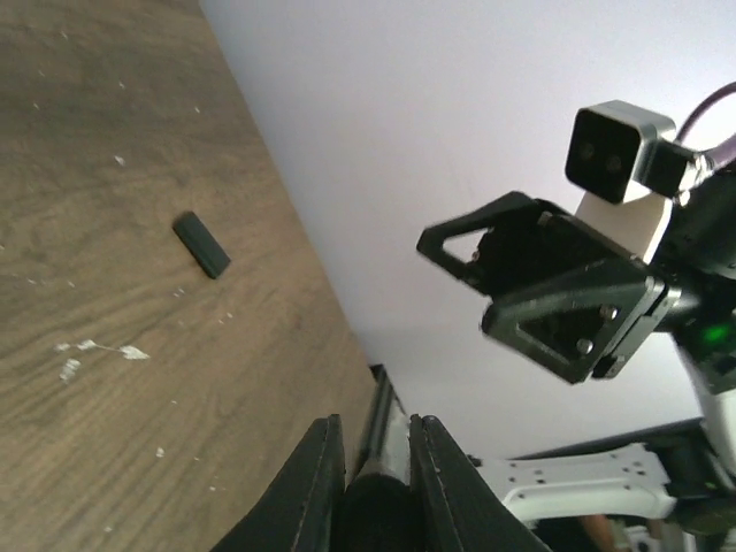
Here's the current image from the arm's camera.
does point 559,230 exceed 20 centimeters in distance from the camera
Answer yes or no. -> yes
